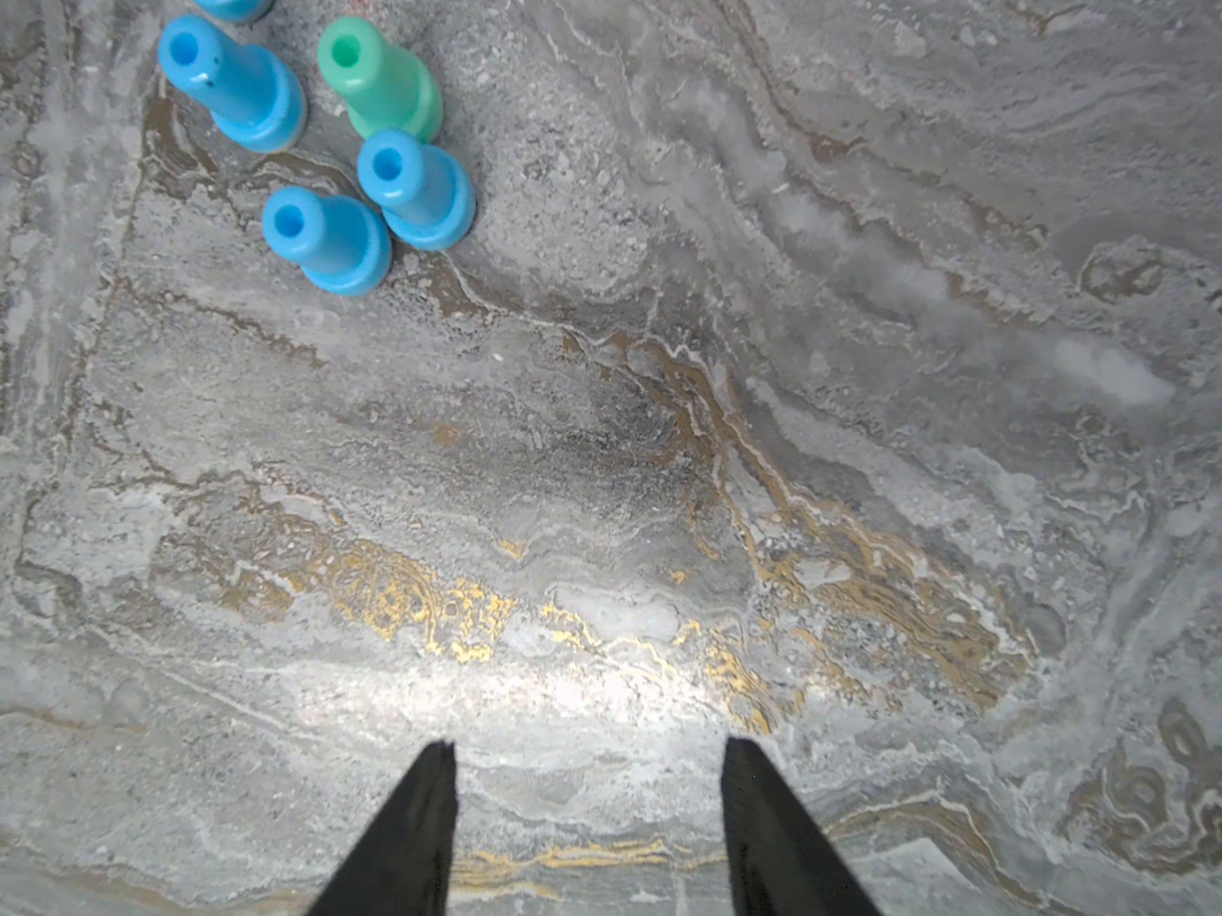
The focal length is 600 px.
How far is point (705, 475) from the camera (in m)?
0.181
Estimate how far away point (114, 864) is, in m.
0.209
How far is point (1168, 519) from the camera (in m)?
0.170
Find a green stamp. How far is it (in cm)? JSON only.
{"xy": [379, 74], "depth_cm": 14.9}
